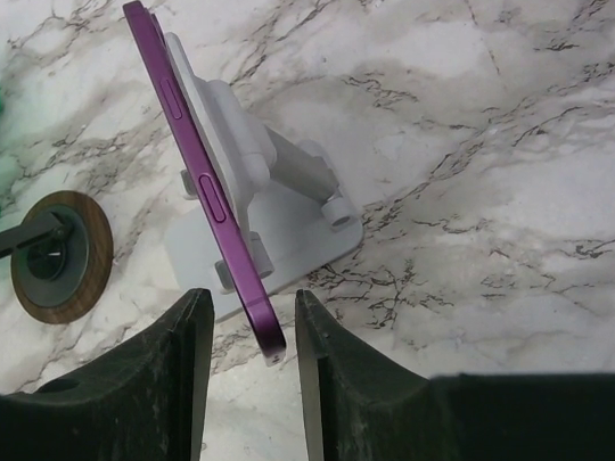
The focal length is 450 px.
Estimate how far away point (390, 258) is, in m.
0.222
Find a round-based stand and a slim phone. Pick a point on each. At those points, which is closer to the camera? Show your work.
Round-based stand: at (58, 273), depth ≈ 29.9 cm
Slim phone: at (142, 23), depth ≈ 16.3 cm
Depths: 16.3 < 29.9
Closer to the camera: slim phone
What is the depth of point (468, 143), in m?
0.213
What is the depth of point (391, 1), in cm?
23.8
